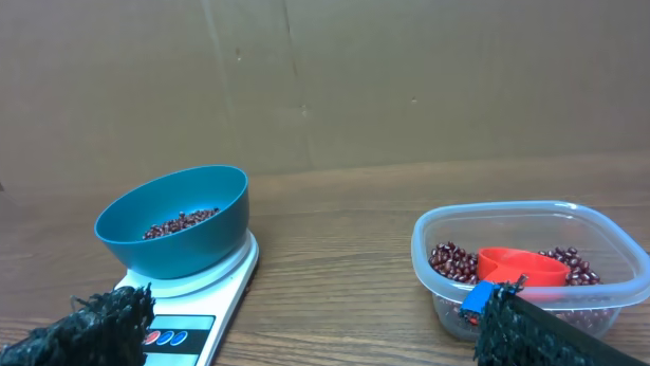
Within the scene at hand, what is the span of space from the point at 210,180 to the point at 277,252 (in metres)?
0.13

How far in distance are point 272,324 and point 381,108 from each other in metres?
0.39

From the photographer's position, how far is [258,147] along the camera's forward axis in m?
0.66

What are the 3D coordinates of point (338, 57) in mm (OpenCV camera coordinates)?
(22, -205, 558)

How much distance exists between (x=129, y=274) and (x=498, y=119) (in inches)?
22.41

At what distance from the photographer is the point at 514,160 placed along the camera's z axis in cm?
56.5

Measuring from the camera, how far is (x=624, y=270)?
0.26m

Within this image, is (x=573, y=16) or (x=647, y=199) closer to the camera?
(x=647, y=199)

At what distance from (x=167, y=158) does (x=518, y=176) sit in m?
0.65

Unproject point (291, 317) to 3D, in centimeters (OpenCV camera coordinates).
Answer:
(-3.3, 13.2, 33.7)

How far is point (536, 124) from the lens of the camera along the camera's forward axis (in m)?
0.55

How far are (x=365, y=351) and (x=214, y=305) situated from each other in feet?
0.50

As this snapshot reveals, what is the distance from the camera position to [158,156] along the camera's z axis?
0.71m

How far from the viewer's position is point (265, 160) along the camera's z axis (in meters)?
0.67

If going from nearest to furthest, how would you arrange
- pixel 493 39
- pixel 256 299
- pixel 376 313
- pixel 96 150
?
pixel 376 313, pixel 256 299, pixel 493 39, pixel 96 150

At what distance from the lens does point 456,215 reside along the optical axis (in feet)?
1.07

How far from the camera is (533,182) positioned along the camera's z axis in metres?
0.49

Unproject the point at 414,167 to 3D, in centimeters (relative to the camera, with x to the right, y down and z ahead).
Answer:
(15.5, -2.7, 59.6)

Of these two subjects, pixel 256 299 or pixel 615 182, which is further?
pixel 615 182

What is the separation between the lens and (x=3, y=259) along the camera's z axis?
0.53m

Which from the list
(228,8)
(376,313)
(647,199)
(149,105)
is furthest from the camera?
(149,105)

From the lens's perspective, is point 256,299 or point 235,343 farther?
point 256,299

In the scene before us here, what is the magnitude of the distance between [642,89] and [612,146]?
8.9cm
